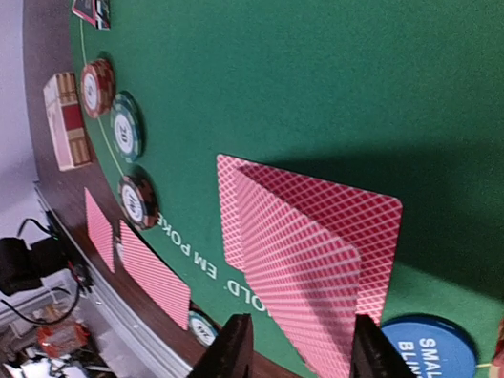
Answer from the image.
### A pointer held at the blue disc at (437, 350) should indicate the pink-backed card at (147, 269). Which way in the image does it aim horizontally, right or left? Format: JSON
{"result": "left"}

### Suppose the pink-backed card at (147, 269) and the blue disc at (437, 350) swapped positions. From the camera's view, which side of the pink-backed card at (147, 269) would the blue disc at (437, 350) sit on, left or right? Format: JSON
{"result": "left"}

